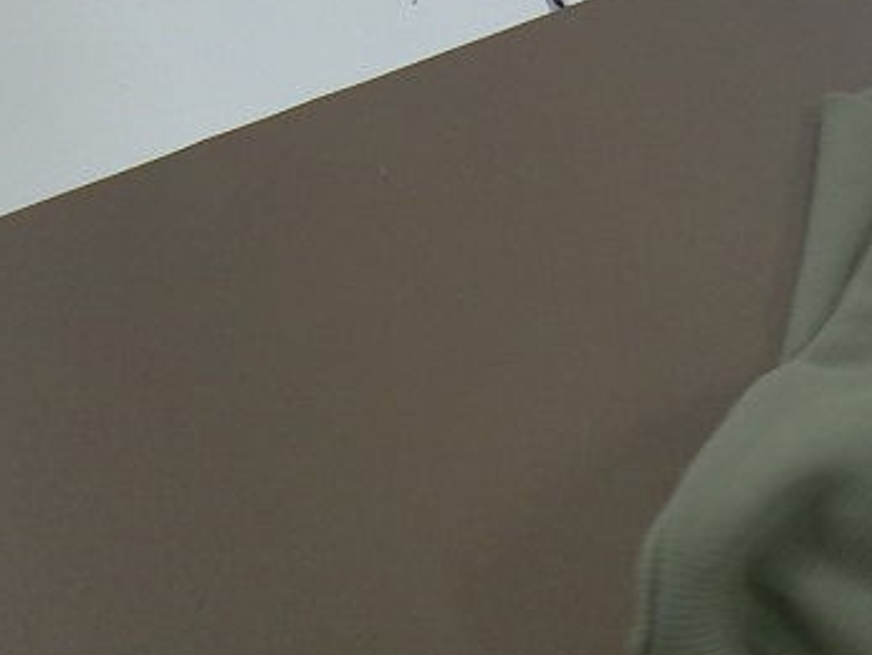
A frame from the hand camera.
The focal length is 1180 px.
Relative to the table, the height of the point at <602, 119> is 0mm.
